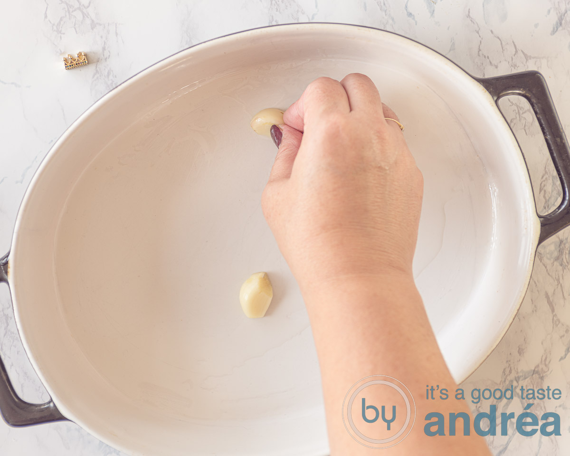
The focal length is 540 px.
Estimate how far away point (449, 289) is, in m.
0.33
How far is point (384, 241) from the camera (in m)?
0.24
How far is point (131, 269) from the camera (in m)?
0.32
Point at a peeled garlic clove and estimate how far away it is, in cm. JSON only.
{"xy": [256, 295], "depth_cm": 31.3}
